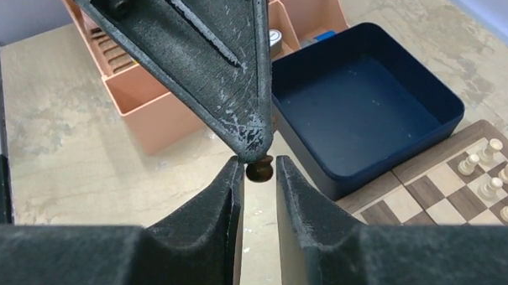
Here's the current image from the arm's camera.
Operator: Tell me how wide the dark blue tray at 367,108 is. Reply in plain English.
Robot: It's about 0.195 m across.
Operator: Does the board at 423,194 or the dark blue tray at 367,108 sit farther from the camera? Reply in plain English.
Robot: The dark blue tray sits farther back.
